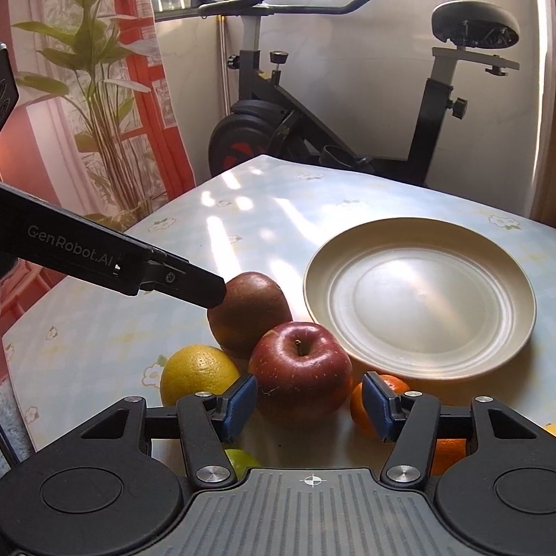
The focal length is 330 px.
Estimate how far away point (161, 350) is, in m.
0.260
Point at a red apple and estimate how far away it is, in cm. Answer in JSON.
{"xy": [300, 374], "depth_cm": 14.0}
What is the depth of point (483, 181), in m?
0.898
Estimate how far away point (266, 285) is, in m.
0.214
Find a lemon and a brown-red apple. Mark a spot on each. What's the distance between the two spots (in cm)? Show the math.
Lemon: at (198, 373), depth: about 17.5 cm
Brown-red apple: at (248, 312), depth: about 20.6 cm
Gap across the image: about 4.2 cm
Depth gap = 20.6 - 17.5 = 3.1 cm
Straight-line distance = sqrt(gap across the image^2 + depth gap^2) = sqrt(4.2^2 + 3.1^2) = 5.2 cm
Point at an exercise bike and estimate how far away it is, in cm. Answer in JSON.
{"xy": [312, 123], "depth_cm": 82.3}
